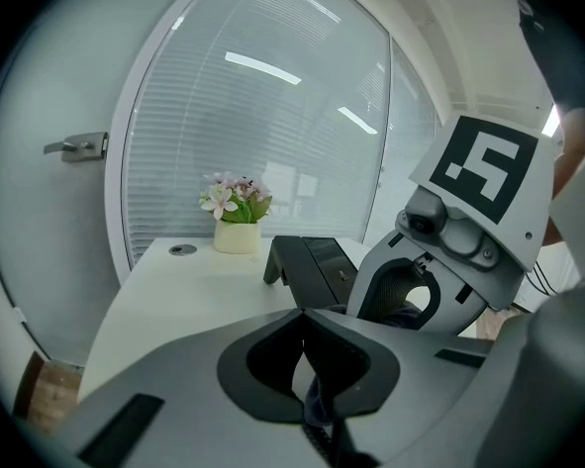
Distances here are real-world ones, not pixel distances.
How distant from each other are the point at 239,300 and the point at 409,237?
0.230 metres

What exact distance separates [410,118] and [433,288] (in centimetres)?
125.6

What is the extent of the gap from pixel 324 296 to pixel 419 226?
12.0 centimetres

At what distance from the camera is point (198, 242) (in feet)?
1.232

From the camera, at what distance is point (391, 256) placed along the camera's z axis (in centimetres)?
11.2

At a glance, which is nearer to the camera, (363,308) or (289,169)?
(363,308)

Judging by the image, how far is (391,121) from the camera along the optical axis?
2.150 feet

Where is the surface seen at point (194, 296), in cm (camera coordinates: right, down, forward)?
(-14.8, 9.3, 19.4)

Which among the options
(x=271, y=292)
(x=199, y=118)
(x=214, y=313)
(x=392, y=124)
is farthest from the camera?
(x=392, y=124)

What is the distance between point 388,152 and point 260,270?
0.915 m

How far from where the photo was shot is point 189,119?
0.317m

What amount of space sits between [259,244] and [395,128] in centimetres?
102.7

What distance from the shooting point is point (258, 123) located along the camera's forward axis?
41.0 cm

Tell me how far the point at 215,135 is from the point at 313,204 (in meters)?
0.425

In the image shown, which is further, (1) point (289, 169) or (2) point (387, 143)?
(2) point (387, 143)

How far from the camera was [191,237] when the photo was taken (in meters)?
0.398

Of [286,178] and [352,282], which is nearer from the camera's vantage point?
[352,282]

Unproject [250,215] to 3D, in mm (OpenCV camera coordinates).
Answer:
(-105, -48, 371)

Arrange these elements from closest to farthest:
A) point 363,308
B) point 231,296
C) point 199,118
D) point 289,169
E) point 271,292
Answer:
point 363,308
point 231,296
point 271,292
point 199,118
point 289,169

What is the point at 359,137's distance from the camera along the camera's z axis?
0.601 meters

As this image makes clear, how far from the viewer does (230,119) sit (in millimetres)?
369

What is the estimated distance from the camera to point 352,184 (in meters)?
0.669

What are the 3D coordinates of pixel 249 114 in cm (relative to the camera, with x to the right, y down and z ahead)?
(-13.7, -37.3, 38.7)
